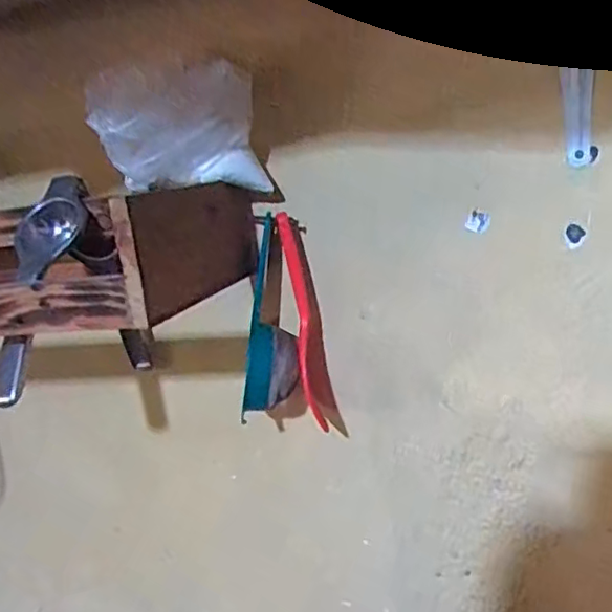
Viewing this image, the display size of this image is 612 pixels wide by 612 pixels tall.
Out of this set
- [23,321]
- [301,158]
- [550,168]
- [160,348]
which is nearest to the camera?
[23,321]

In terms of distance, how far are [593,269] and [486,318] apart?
3.77 inches

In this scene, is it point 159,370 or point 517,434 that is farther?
point 159,370

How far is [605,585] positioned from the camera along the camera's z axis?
23.97 inches

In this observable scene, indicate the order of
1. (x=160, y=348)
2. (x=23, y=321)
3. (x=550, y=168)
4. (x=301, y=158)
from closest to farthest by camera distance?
(x=23, y=321) → (x=550, y=168) → (x=301, y=158) → (x=160, y=348)

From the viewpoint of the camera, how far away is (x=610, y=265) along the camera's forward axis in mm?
524

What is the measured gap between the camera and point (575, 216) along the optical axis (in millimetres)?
522

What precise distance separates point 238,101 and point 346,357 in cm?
25.4

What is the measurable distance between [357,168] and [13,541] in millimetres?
672

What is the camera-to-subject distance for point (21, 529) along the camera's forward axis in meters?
0.840

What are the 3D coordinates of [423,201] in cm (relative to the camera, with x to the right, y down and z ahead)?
(10.4, -9.2, 56.4)

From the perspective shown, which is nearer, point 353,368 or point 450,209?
point 450,209

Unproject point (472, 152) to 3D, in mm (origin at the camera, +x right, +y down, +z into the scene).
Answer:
(140, -130, 540)

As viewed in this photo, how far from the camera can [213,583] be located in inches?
30.90

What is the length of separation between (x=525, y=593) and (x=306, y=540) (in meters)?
0.230

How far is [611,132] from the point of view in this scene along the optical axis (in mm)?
497

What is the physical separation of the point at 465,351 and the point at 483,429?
0.077 meters

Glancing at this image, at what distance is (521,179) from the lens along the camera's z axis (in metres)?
0.530

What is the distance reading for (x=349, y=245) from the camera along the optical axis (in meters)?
0.587

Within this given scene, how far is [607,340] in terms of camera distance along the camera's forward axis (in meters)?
0.538

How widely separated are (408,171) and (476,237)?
0.272 ft

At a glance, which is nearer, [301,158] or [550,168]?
[550,168]

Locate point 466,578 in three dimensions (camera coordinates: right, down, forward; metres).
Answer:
(0.163, 0.276, 0.648)
